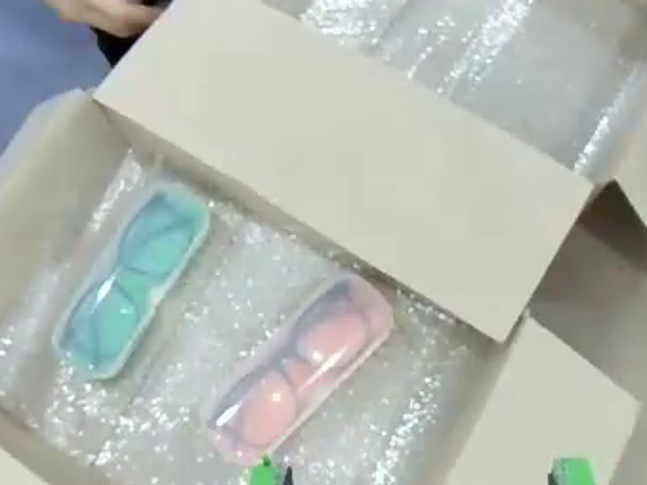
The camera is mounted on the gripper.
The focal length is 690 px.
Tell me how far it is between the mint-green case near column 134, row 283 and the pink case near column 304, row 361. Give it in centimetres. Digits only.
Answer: 15.3
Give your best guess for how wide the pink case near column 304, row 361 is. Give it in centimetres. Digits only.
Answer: 5.7
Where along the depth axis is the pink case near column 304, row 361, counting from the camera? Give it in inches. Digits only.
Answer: 20.6
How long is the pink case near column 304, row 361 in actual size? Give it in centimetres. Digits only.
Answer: 16.1
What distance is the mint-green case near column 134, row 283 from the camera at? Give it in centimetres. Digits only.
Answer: 52.9
